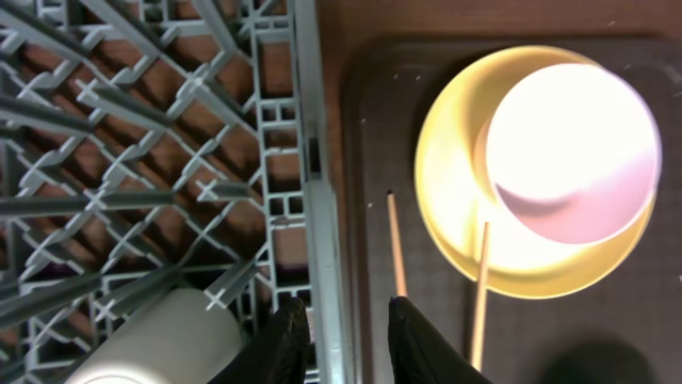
### Is the spot at pixel (23, 237) more in the foreground than the white cup at pixel (160, 341)?
no

### Quick one: depth of the spot at pixel (241, 208)? (in centimeters) Number only.
25.2

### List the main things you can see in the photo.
A grey dish rack with a white item in it, a yellow plate, a pale pink cup or bowl, two chopstick-like sticks, a dark tray or mat, and black gripper fingers.

### Calculate the distance from the spot at pixel (23, 237) to the spot at pixel (463, 197). (in centimeters) Number only.
30.9

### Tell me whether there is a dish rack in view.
Yes, on the left.

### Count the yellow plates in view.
One.

### Determine the distance from the white cup at pixel (160, 341) to the spot at pixel (505, 42). (in centimeters) Number only.
31.3

